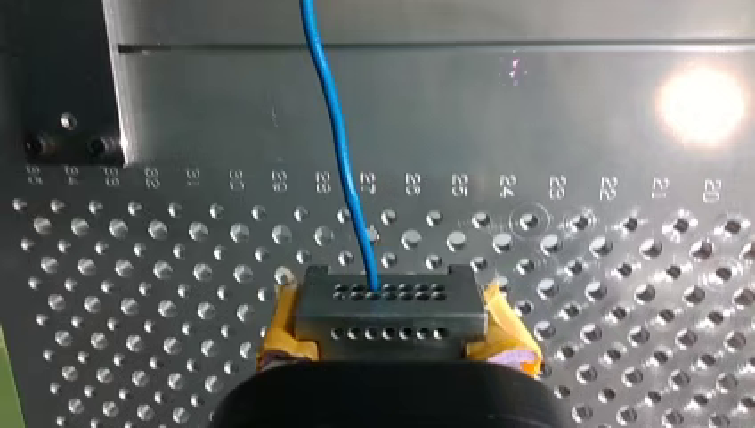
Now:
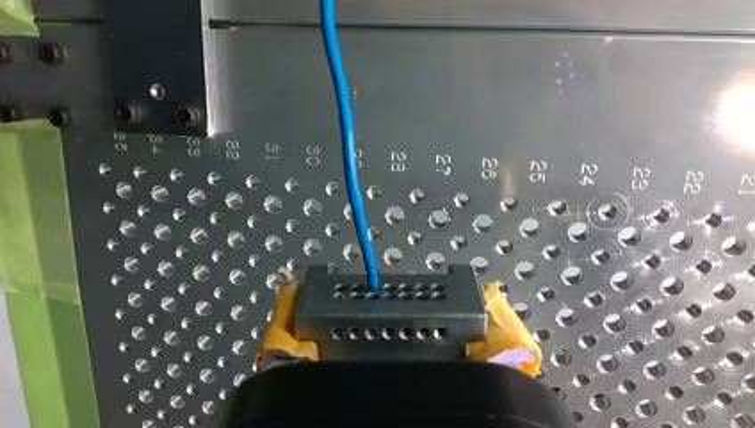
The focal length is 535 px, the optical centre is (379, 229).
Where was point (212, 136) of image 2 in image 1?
[130, 165]
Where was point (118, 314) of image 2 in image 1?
[46, 355]
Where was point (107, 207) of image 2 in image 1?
[26, 244]
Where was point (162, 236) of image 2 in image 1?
[87, 271]
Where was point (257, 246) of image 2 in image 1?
[185, 276]
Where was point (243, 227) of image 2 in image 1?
[169, 256]
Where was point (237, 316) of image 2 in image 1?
[171, 348]
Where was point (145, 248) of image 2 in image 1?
[69, 285]
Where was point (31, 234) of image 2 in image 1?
out of view
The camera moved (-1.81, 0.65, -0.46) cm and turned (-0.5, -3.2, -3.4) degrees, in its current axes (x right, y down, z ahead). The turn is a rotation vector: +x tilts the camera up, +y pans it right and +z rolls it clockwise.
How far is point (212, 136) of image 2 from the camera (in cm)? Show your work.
In image 1: (130, 165)
Lens distortion: small
Without the rotation = (130, 165) rotated by (0.5, 3.2, 3.4) degrees = (169, 148)
Shift in x = 169 - 212 = -43 px
Pixels from centre = 169 - 379 = -210 px
Depth = (focal length × move right - pixels from centre × move ahead) / shift = (535 × (-1.81) - (-210) × (-0.46)) / (-43) = (-968.35 - 96.6) / (-43) = -1064.95 / (-43) = 24.8 cm
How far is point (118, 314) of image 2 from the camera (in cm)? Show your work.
In image 1: (46, 355)
Lens distortion: small
Without the rotation = (46, 355) rotated by (0.5, 3.2, 3.4) degrees = (80, 328)
Shift in x = 80 - 118 = -38 px
Pixels from centre = 80 - 379 = -299 px
Depth = (focal length × move right - pixels from centre × move ahead) / shift = (535 × (-1.81) - (-299) × (-0.46)) / (-38) = (-968.35 - 137.54) / (-38) = -1105.89 / (-38) = 29.1 cm
